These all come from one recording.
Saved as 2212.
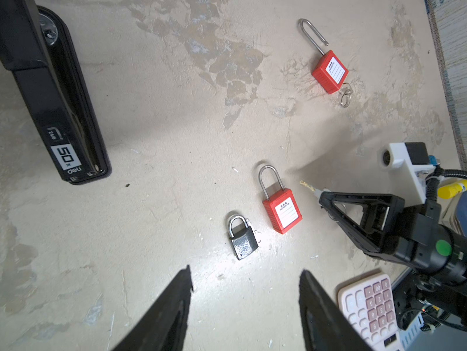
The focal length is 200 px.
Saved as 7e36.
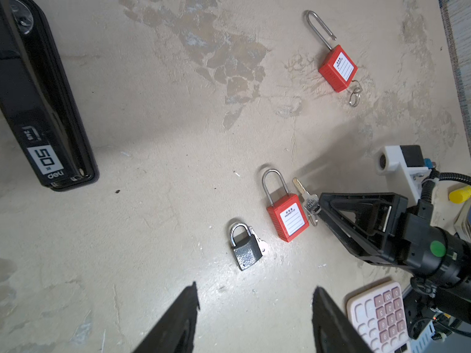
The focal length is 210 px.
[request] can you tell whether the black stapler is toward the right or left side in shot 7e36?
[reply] left
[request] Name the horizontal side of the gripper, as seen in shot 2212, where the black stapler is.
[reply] left
